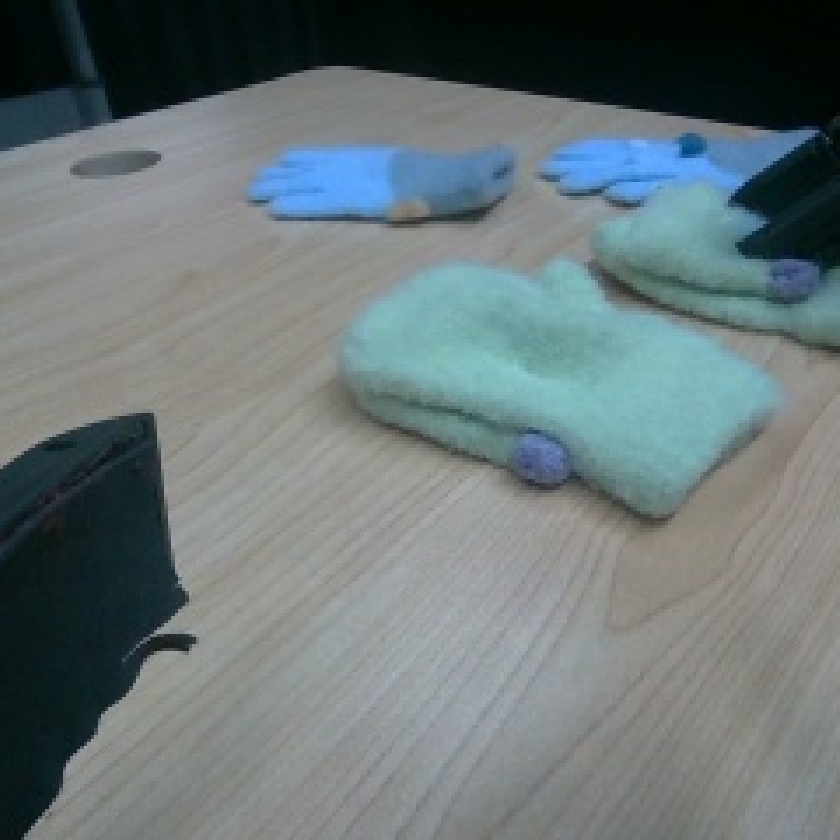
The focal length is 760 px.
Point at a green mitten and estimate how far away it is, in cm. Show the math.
Position in the image: (558, 386)
Edges: (379, 302), (736, 447)
Size in pixels = sqrt((736 - 379)^2 + (447 - 302)^2) = 385 px
Physical size ≈ 10.6 cm
Depth = focal length * physical size / size in pixels = 760 * 10.6 / 385 = 20.9 cm
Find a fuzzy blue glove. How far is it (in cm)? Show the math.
Position in the image: (348, 183)
Edges: (253, 183), (509, 183)
Size in pixels = 509 - 253 = 256 px
Physical size ≈ 12.8 cm
Depth = focal length * physical size / size in pixels = 760 * 12.8 / 256 = 38.0 cm
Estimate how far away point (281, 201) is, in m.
0.357
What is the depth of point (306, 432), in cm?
21.8
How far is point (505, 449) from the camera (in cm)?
20.1
